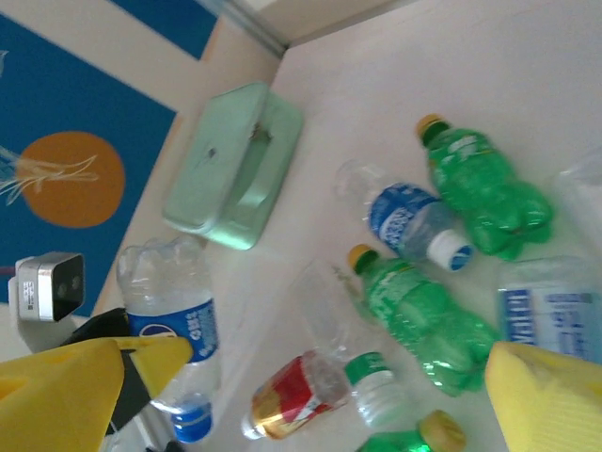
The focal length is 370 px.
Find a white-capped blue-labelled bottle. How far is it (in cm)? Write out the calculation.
Location: (410, 220)
Edge pixels: (383, 242), (423, 189)
Span in the image = sqrt((423 - 383)**2 + (242 - 189)**2) = 66 px
Real span ~ 5.9 cm
Distance = focal length * real span / span in the image = 370 * 5.9 / 66 = 33.1 cm
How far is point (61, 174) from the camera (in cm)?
59.8
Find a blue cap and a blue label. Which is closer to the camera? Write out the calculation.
Blue cap: at (193, 426), depth ~ 28.2 cm
Blue label: at (398, 204), depth ~ 32.7 cm
Depths: 28.2 < 32.7
Closer to the camera: blue cap
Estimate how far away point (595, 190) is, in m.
0.223
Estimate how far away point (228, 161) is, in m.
0.553
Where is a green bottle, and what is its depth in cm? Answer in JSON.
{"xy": [506, 214], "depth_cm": 26.2}
